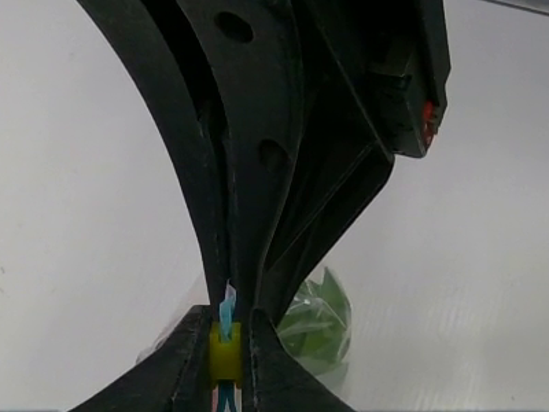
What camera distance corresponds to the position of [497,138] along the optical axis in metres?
0.52

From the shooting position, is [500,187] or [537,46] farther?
[537,46]

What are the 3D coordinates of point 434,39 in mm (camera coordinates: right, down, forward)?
(39, -40, 136)

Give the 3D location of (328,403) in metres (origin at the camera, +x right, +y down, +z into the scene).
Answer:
(0.008, 0.030, 0.080)

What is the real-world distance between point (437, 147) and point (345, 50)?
0.42m

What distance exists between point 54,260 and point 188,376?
1.300 ft

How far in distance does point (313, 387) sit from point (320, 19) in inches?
2.68

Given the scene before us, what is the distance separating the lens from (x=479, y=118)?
1.745 ft

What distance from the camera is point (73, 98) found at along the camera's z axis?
1.747 feet

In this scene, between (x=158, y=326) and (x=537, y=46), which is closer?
(x=158, y=326)

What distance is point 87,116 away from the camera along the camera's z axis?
52.2 centimetres

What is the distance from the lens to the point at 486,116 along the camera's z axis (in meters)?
0.53

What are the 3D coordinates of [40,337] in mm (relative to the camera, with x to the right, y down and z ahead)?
(-188, 105, 414)

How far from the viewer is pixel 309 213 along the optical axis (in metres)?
0.16

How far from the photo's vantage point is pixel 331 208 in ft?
0.57

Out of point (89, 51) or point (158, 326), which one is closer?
point (158, 326)

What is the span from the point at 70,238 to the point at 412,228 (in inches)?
11.68

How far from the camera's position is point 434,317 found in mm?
432

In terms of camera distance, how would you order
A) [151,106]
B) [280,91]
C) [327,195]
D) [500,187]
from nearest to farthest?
[280,91]
[151,106]
[327,195]
[500,187]

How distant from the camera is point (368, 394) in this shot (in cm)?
40.1

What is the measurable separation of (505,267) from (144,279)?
30.3cm

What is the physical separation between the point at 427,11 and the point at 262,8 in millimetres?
50

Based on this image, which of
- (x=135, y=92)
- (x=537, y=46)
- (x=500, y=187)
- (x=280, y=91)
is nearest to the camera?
(x=280, y=91)
